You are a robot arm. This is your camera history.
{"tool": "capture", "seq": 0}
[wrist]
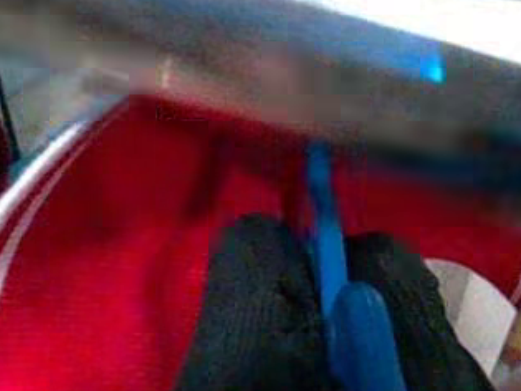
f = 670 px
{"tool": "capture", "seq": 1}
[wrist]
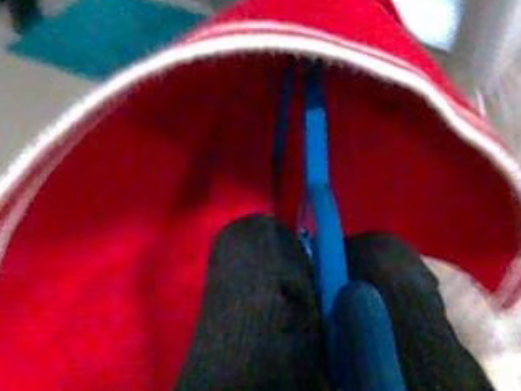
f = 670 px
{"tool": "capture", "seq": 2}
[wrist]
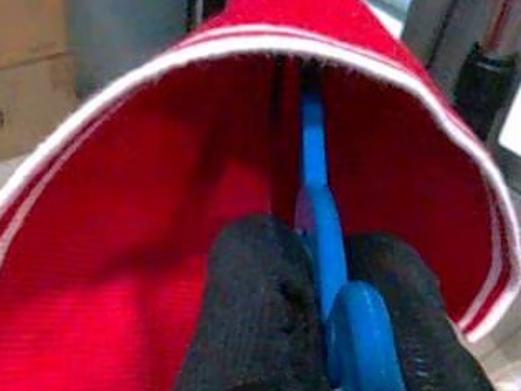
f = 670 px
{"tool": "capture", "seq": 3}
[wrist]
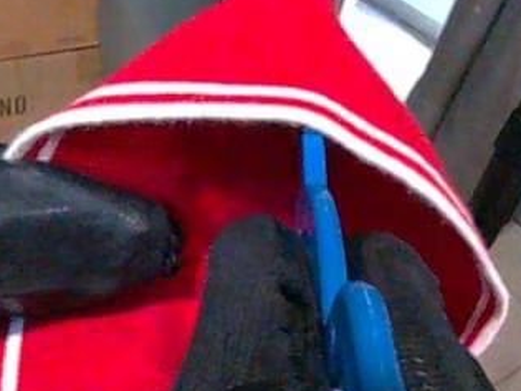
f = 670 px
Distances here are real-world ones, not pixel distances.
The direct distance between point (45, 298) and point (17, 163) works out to 0.027 m.
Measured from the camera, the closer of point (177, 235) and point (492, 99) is point (177, 235).
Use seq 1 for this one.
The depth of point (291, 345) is 0.068 m.
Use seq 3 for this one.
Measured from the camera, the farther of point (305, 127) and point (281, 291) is point (305, 127).
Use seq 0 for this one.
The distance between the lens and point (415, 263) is 0.087 m.
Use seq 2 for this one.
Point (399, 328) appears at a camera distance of 0.070 m.
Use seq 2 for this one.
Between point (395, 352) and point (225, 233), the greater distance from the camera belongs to point (225, 233).
